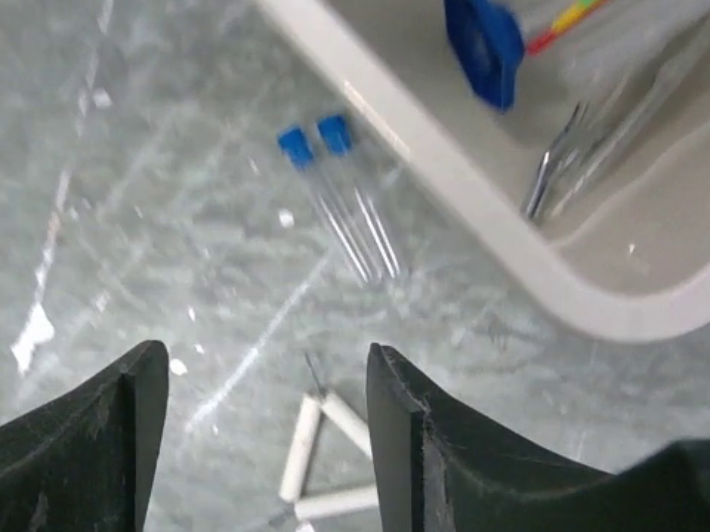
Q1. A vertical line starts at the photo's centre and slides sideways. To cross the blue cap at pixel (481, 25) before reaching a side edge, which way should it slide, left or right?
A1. right

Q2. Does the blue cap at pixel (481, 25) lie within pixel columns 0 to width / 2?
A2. no

